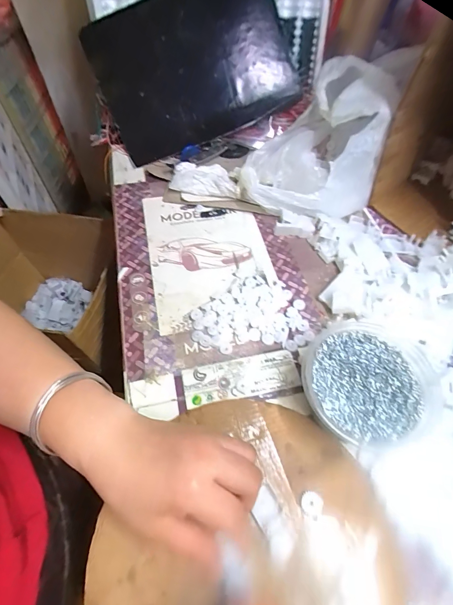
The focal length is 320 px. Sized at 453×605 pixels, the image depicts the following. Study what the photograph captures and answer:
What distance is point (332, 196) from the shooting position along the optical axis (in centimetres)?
40.7

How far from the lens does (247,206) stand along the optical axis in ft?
1.46

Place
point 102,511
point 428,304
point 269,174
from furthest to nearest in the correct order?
1. point 269,174
2. point 428,304
3. point 102,511

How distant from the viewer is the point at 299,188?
41.3cm

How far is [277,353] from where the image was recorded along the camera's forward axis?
13.15 inches

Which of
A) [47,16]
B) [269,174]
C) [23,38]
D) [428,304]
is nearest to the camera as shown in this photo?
[428,304]

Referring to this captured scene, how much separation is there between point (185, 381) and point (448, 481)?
24.4 centimetres

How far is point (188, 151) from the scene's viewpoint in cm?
47.5

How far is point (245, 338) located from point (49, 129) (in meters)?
1.12

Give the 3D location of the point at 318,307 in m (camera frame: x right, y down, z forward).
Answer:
(0.104, 0.006, 0.367)

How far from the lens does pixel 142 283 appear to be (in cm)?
37.3

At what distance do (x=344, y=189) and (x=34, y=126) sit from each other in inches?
41.39

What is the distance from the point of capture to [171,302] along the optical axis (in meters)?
0.36

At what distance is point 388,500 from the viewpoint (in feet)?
0.89

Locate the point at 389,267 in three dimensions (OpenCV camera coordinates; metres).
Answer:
(0.186, -0.040, 0.368)

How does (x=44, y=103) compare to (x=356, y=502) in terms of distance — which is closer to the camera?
(x=356, y=502)

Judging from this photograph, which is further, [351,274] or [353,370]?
[351,274]

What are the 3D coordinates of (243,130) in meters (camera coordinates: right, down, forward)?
(0.025, -0.259, 0.486)

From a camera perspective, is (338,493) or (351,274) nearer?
(338,493)

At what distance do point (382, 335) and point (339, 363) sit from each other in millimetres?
49

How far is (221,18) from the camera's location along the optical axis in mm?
445

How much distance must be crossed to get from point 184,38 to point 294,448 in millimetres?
587

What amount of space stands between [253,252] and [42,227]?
0.43m
